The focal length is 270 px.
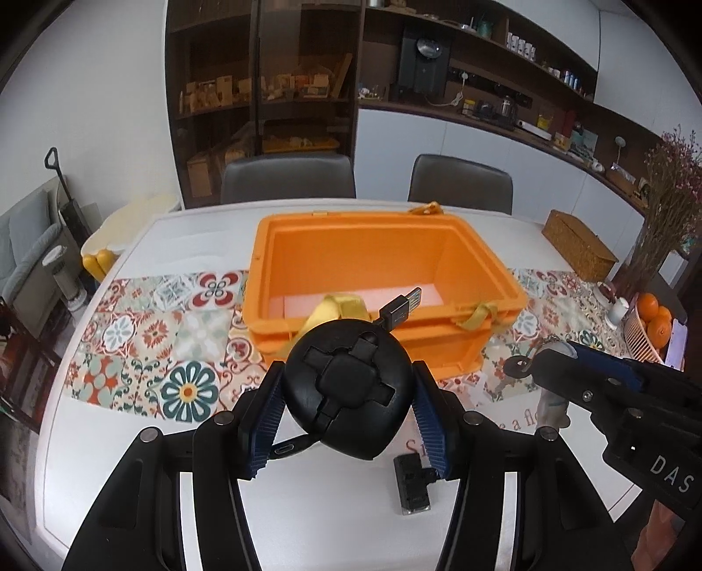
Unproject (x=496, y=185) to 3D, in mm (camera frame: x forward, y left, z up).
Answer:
(739, -490, 376)

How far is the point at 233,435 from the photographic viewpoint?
0.072 metres

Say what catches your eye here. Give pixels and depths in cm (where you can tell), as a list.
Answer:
- wicker box (579, 248)
- open orange crate (377, 246): 38.3 cm
- round black cable reel (349, 387)

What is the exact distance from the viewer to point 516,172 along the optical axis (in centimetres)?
112.2

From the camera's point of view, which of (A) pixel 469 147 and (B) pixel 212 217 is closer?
(B) pixel 212 217

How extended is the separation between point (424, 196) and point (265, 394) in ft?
2.592

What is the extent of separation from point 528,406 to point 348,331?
364 mm

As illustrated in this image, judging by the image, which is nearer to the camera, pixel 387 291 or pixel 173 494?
pixel 173 494

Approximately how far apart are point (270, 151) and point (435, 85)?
37.74 inches

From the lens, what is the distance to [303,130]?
4.310 ft

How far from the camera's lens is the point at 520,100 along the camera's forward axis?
1.142 meters

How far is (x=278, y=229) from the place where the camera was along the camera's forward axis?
1.118 ft

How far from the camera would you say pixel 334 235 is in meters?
0.358

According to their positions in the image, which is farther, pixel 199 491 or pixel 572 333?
pixel 572 333

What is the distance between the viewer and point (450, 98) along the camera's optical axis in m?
1.157

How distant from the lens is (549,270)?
564 millimetres

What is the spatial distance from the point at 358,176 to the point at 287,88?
0.622 m

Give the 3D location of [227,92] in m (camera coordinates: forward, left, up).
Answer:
(0.855, 0.537, 0.921)
